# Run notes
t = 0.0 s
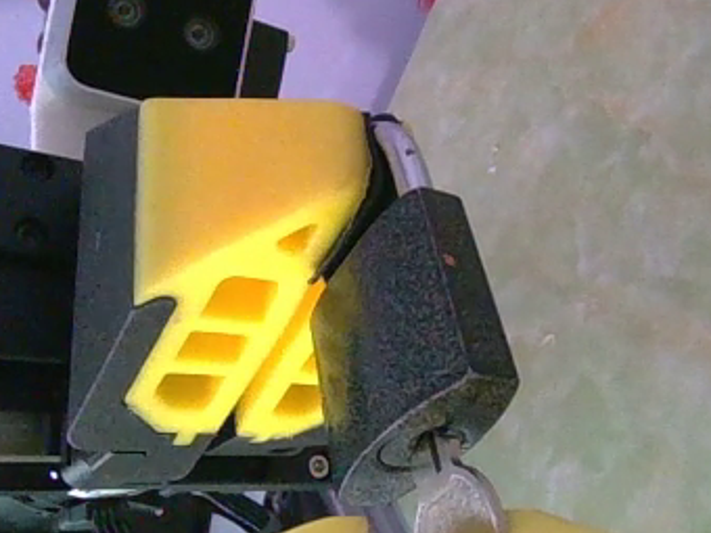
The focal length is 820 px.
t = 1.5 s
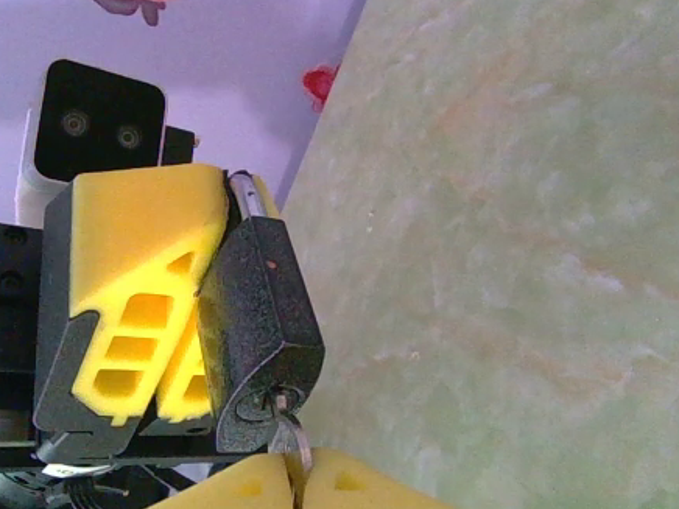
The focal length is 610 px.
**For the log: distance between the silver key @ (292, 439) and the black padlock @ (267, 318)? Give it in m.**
0.018 m

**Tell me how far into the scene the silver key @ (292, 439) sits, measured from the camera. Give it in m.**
0.088 m

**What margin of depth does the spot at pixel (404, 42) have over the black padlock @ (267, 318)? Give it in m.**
0.392 m

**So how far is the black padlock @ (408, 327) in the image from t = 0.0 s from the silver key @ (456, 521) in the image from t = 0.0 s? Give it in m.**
0.022 m

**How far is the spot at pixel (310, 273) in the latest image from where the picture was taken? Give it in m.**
0.499 m

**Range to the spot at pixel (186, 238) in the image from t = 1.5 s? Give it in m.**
0.117 m

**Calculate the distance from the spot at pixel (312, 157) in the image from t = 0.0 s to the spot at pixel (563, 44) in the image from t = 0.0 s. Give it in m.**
0.314 m

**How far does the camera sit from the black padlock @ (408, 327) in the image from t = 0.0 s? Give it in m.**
0.095 m

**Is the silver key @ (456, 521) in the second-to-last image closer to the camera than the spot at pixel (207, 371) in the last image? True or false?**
true

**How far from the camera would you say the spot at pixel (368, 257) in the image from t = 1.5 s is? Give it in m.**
0.426 m

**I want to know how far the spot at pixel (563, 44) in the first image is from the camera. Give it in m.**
0.396 m

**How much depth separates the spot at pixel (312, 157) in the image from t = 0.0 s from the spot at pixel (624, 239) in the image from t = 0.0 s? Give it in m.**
0.192 m

